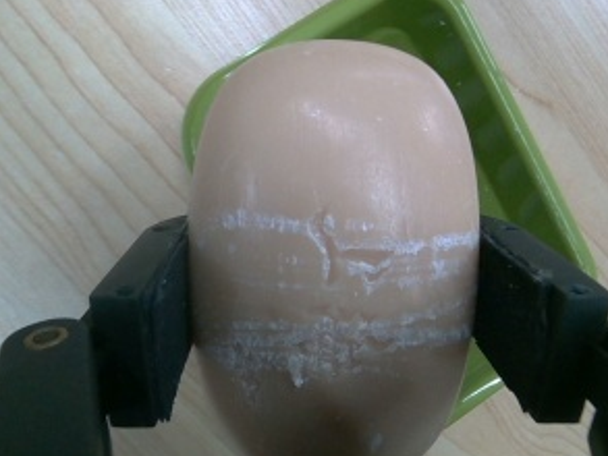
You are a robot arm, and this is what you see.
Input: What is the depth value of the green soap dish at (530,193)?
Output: 14.6 cm
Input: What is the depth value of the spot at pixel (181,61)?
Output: 15.3 cm
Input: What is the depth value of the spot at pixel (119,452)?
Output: 15.9 cm
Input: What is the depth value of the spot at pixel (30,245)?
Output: 15.0 cm
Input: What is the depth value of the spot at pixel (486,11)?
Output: 17.0 cm
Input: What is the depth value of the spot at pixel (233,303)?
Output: 7.9 cm
